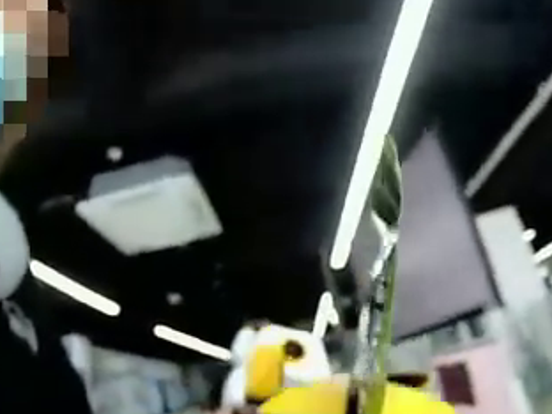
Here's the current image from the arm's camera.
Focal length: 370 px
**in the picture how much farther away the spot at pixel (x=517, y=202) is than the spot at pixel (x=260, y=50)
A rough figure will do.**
2.2 m

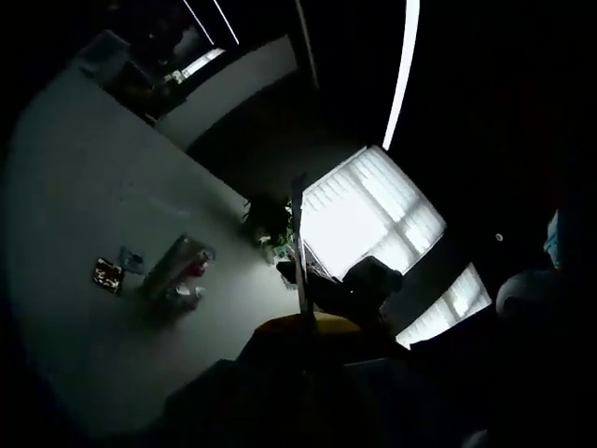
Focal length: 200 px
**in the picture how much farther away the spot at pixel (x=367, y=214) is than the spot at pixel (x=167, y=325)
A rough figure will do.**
2.3 m

